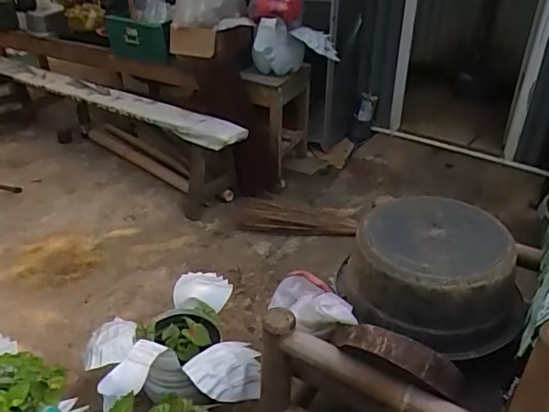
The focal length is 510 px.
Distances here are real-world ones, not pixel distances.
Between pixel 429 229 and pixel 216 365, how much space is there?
0.62m

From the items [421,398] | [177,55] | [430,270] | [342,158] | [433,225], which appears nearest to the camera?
[421,398]

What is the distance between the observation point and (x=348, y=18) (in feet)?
7.48

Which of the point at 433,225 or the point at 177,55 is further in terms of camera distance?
the point at 177,55

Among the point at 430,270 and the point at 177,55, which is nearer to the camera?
the point at 430,270

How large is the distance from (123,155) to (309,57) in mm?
1238

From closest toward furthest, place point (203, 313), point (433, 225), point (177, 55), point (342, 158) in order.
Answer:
1. point (433, 225)
2. point (203, 313)
3. point (177, 55)
4. point (342, 158)

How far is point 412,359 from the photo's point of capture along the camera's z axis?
868 millimetres

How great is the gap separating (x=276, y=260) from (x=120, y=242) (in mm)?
654

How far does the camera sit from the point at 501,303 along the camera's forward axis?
1.03 meters

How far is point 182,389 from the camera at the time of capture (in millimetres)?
1365

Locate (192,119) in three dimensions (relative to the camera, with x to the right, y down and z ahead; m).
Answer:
(-0.342, -0.359, 2.102)

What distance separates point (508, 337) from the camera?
3.465ft

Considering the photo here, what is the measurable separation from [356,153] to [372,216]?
1582 millimetres

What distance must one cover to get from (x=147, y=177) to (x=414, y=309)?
178.1cm

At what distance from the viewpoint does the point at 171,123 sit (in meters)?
2.20

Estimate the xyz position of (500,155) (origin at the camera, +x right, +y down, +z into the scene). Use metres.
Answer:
(1.167, -0.261, 2.633)

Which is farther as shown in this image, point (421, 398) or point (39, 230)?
point (39, 230)

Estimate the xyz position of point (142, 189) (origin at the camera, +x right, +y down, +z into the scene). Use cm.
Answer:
(-63.1, -8.1, 242.4)

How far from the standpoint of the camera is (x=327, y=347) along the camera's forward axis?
1008mm

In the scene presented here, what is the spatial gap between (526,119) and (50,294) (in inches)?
89.22

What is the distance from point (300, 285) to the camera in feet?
4.13

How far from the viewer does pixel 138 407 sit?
55.71 inches
